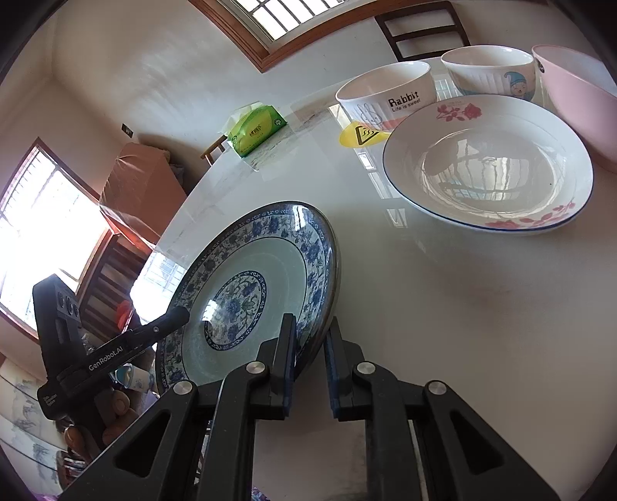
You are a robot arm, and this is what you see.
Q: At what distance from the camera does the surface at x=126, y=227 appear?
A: about 181.9 cm
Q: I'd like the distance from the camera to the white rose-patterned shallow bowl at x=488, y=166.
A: about 13.5 cm
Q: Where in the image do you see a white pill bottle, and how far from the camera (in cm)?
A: I don't see a white pill bottle.
